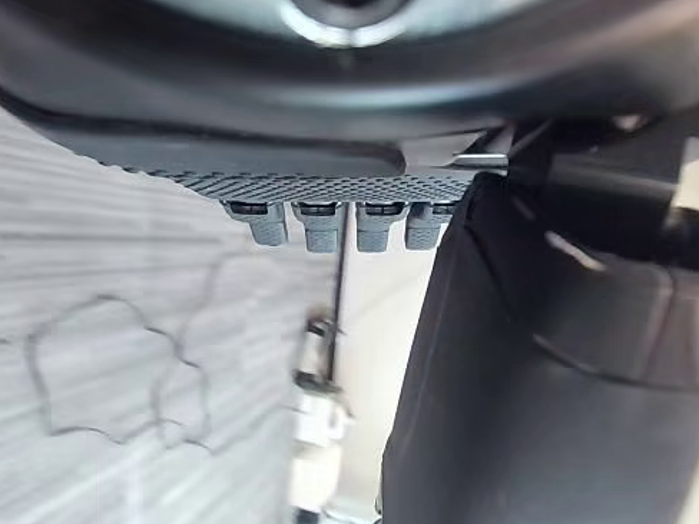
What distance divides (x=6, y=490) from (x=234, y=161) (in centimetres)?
95.1

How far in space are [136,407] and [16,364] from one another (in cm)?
32.7

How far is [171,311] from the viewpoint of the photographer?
105.5 cm

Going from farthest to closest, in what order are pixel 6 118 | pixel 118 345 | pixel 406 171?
pixel 118 345
pixel 6 118
pixel 406 171

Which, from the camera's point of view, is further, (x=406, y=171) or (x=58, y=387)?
(x=58, y=387)

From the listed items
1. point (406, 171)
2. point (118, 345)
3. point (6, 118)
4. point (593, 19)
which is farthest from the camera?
point (118, 345)

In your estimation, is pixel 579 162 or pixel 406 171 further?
pixel 406 171

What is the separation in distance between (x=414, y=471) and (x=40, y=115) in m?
0.073

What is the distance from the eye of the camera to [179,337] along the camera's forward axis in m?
1.098

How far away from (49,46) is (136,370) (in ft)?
3.499

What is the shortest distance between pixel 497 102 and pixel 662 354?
1.27 inches

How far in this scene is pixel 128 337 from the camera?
0.933 meters

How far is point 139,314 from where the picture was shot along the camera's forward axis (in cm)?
95.6

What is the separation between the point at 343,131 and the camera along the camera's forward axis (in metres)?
0.054

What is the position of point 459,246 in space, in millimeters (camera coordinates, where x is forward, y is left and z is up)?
(62, -16, 2)

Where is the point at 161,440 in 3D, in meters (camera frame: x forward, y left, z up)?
(1.073, 0.484, -0.459)

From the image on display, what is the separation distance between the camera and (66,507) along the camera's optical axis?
824 mm

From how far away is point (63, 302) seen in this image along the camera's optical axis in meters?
0.775

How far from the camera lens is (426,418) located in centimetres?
6.4

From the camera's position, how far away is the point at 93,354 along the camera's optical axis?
0.851 meters

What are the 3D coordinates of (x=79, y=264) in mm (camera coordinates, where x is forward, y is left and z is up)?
(800, 511, -5)
